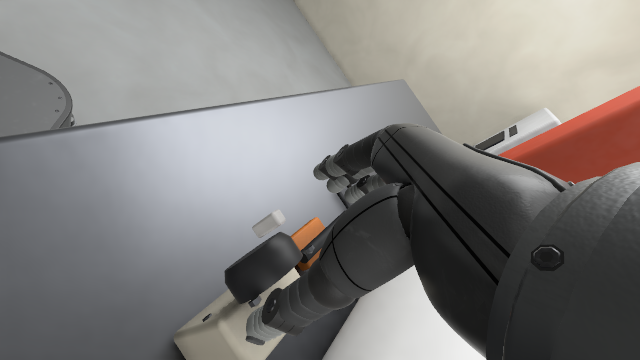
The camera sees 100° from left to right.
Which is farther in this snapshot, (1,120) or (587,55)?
(587,55)

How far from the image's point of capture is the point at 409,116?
1013mm

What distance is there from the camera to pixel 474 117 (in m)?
2.31

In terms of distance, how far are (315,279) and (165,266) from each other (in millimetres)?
247

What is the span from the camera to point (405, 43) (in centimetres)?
239.9

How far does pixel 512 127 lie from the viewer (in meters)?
1.98

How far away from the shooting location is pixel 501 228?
5.2 centimetres

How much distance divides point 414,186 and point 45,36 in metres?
1.58

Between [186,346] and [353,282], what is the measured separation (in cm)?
22.6

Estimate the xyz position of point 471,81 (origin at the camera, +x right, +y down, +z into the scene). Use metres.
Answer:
(1.247, -0.811, 2.235)

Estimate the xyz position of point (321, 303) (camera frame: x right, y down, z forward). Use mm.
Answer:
(1, 41, 91)

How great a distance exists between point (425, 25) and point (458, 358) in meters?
2.64

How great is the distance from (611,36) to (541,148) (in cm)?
181.5

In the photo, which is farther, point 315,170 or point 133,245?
point 133,245

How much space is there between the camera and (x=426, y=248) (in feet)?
0.21

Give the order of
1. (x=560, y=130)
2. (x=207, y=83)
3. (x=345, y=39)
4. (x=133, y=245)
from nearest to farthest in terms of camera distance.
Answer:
(x=133, y=245) → (x=560, y=130) → (x=207, y=83) → (x=345, y=39)

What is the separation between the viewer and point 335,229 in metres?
0.09

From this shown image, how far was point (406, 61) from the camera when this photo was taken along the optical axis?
2443 millimetres

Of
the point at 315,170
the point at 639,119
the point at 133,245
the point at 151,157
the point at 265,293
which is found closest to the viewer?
the point at 315,170

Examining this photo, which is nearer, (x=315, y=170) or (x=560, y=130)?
(x=315, y=170)

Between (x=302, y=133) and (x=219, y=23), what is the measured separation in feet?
5.70

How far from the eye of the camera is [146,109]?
1.20 metres

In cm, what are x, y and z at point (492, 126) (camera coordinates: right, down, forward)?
(143.7, -44.6, 226.2)
